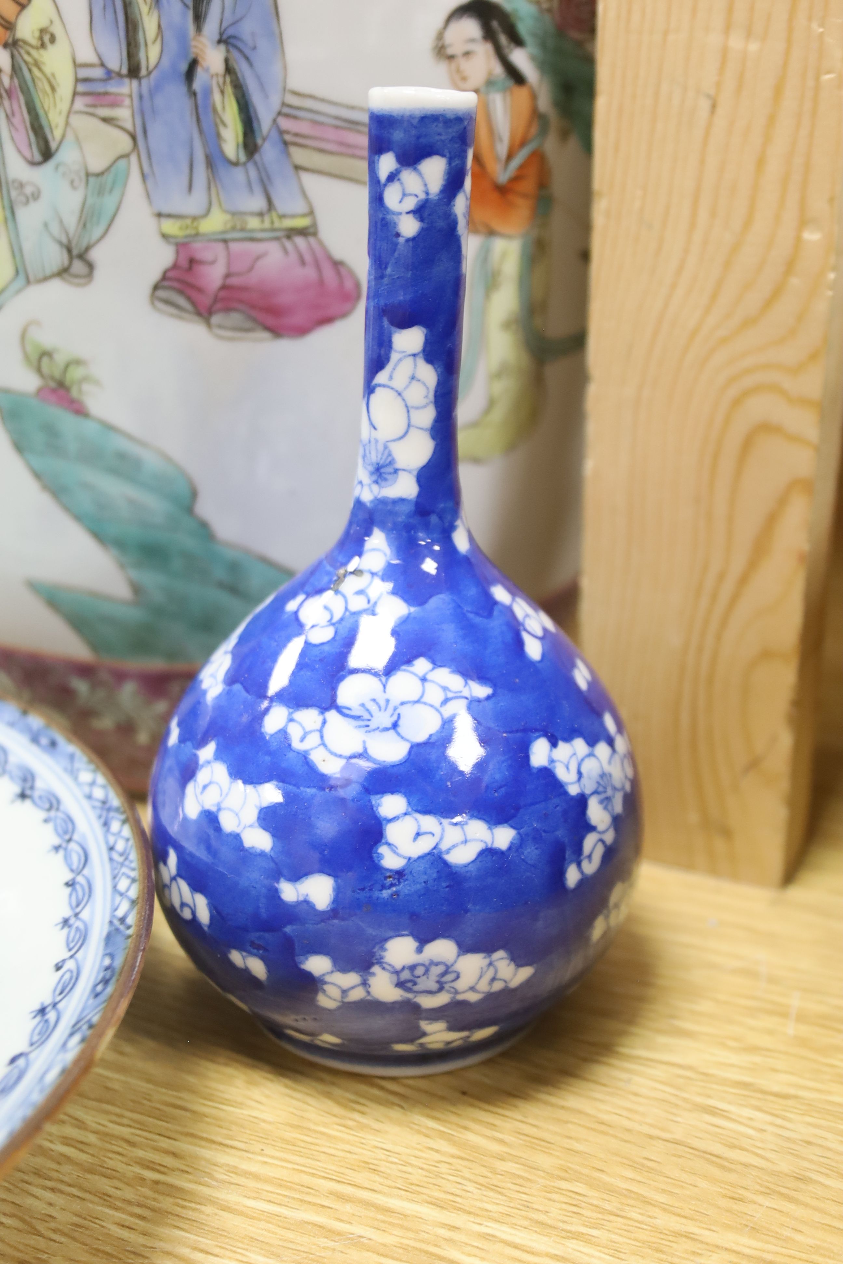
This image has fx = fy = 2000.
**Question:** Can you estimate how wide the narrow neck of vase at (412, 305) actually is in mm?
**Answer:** Approx. 20 millimetres.

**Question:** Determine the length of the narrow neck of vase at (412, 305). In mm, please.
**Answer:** Approx. 91 millimetres.

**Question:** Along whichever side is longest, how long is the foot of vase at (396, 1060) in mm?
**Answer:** Approx. 56 millimetres.

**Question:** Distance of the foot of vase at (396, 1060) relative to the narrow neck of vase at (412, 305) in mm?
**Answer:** Approx. 165 millimetres.

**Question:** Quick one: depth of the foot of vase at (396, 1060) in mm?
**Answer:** Approx. 440 millimetres.

